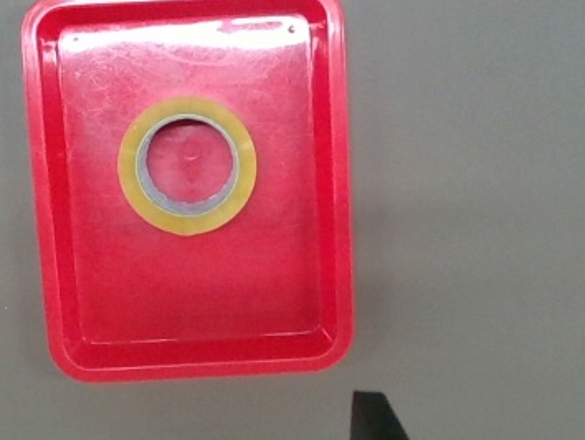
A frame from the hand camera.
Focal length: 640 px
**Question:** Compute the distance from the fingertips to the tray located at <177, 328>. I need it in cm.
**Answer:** 42.2

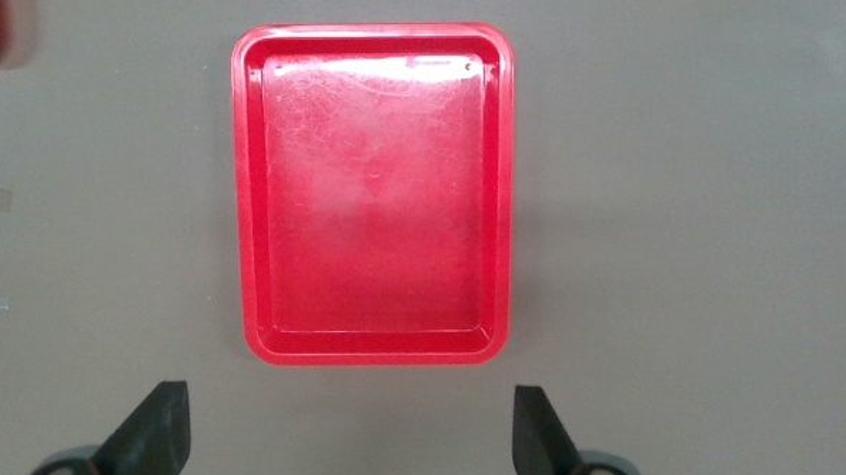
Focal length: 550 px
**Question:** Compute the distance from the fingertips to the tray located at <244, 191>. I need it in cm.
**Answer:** 39.3

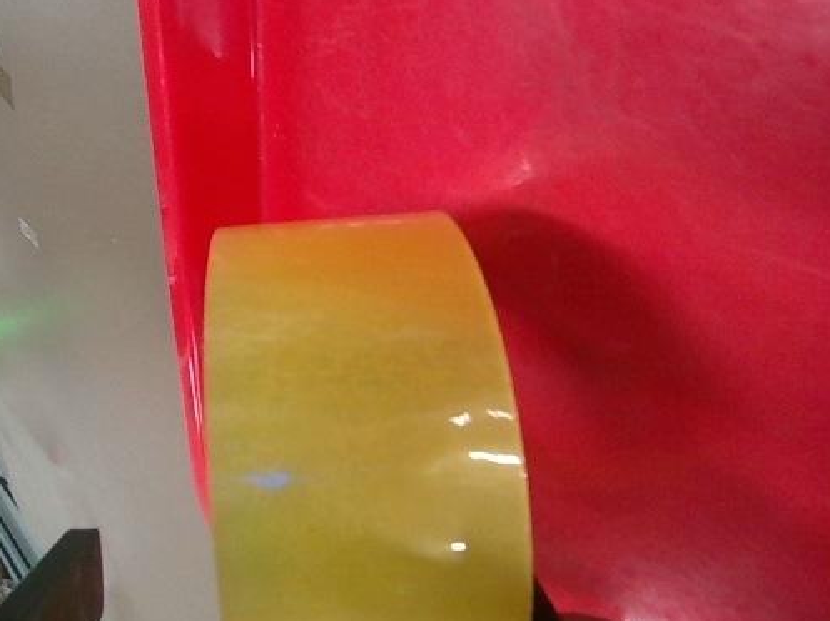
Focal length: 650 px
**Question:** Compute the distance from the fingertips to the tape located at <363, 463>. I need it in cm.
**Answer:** 7.1

